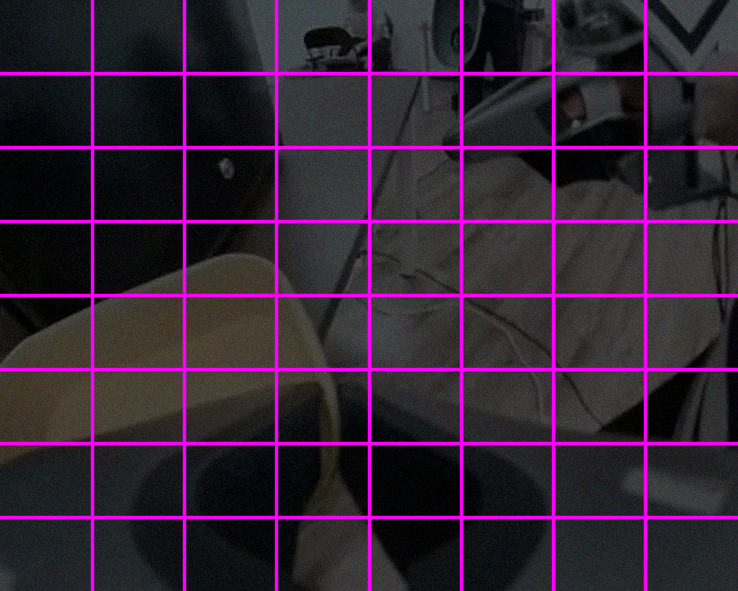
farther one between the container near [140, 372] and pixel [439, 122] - pixel [439, 122]
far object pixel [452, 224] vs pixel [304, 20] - pixel [304, 20]
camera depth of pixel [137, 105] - 171 mm
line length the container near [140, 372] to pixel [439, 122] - 2584 mm
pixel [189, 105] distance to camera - 227 mm
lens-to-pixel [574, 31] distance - 145 mm
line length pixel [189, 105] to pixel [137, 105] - 65 mm
